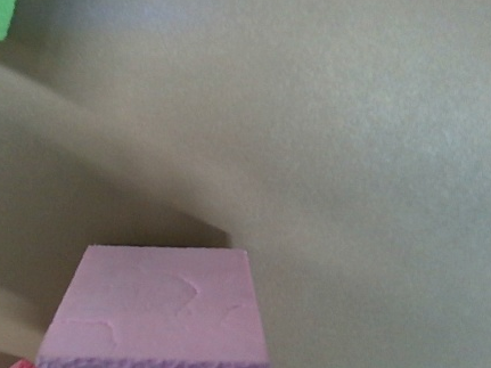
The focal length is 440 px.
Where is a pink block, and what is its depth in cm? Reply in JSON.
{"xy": [154, 364], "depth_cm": 11.0}
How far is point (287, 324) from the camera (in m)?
0.193
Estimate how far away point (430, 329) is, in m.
0.192
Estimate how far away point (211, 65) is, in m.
0.149
